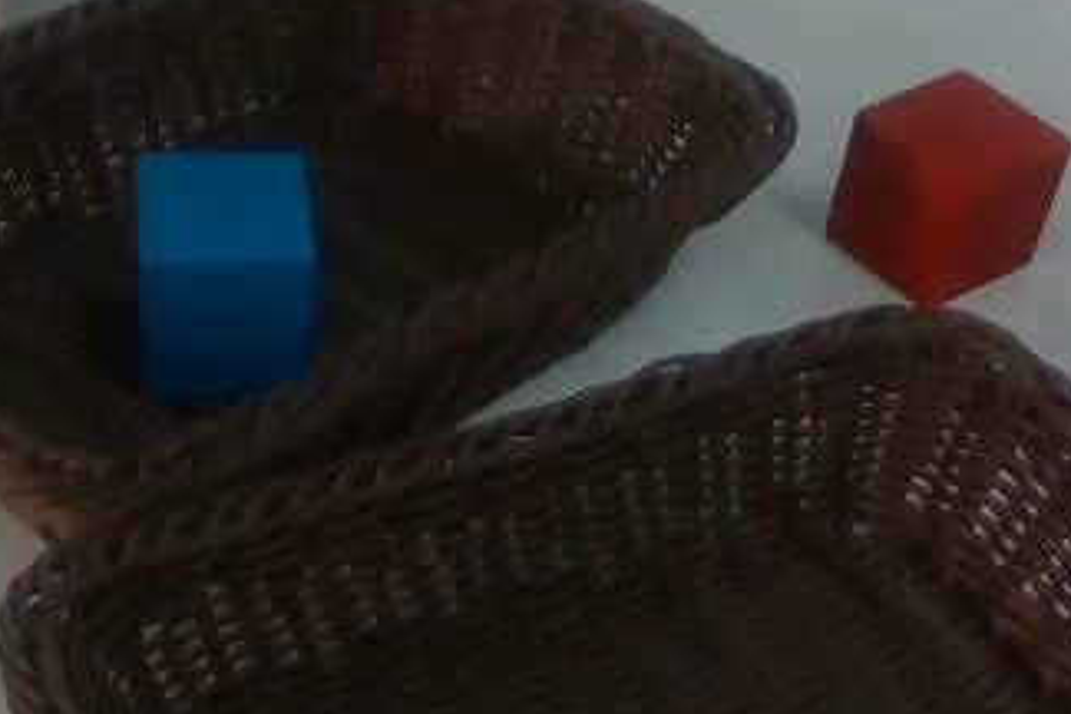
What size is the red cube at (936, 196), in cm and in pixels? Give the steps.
Actual size ≈ 6.7 cm
Edge pixels: (882, 278), (1003, 97)
Apparent size = √((1003 − 882)² + (278 − 97)²) = 218 px
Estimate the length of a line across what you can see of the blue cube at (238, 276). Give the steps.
Actual size ≈ 5.0 cm
Edge pixels: (141, 279), (320, 275)
Apparent size = √((320 − 141)² + (279 − 275)²) = 179 px
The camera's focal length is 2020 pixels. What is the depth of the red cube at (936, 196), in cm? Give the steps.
Distance from the camera = focal length × actual size ÷ apparent size = 2020 × 6.7 ÷ 218 = 62.1 cm
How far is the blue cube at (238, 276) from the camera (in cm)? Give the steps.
Distance from the camera = focal length × actual size ÷ apparent size = 2020 × 5.0 ÷ 179 = 56.4 cm
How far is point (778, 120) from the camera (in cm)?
61.6
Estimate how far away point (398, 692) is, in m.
0.532
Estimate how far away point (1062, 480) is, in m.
0.536
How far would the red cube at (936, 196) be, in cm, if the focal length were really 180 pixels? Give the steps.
Distance from the camera = focal length × actual size ÷ apparent size = 180 × 6.7 ÷ 218 = 5.5 cm
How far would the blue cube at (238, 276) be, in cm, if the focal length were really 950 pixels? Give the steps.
Distance from the camera = focal length × actual size ÷ apparent size = 950 × 5.0 ÷ 179 = 26.5 cm
